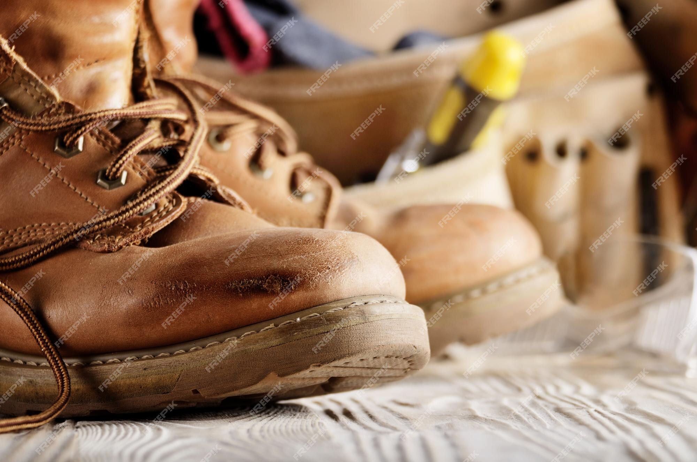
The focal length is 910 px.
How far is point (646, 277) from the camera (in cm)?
54.6
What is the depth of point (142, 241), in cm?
34.5
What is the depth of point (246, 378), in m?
0.319
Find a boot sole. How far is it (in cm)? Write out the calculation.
Location: (495, 307)
Edge pixels: (428, 331), (559, 280)
Span in the image = √((559 - 428)² + (331 - 280)²) = 141 px
Actual span ≈ 6.5 cm
Distance = focal length × actual span / span in the image = 910 × 6.5 / 141 = 42.0 cm
